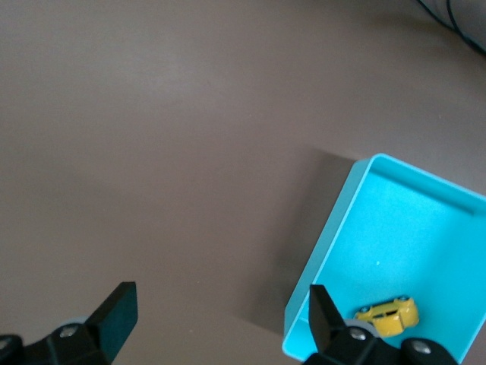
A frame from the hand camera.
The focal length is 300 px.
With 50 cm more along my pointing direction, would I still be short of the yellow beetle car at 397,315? no
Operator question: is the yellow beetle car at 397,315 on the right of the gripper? yes
